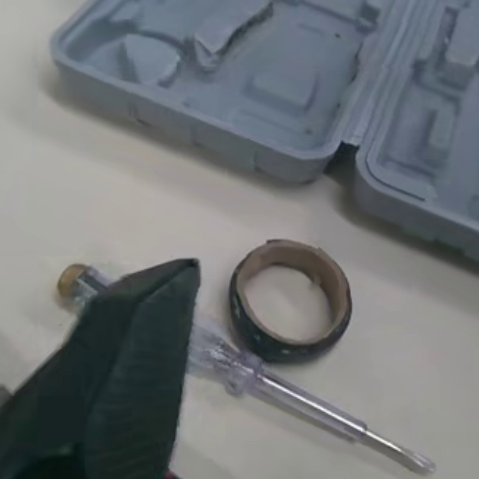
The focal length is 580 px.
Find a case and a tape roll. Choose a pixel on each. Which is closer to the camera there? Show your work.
Case: at (281, 28), depth ≈ 27.1 cm
Tape roll: at (275, 348), depth ≈ 18.2 cm
Compare the depths: 18.2 < 27.1
Answer: tape roll
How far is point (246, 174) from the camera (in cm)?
22.1
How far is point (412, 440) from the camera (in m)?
0.180
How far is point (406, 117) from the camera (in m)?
0.249
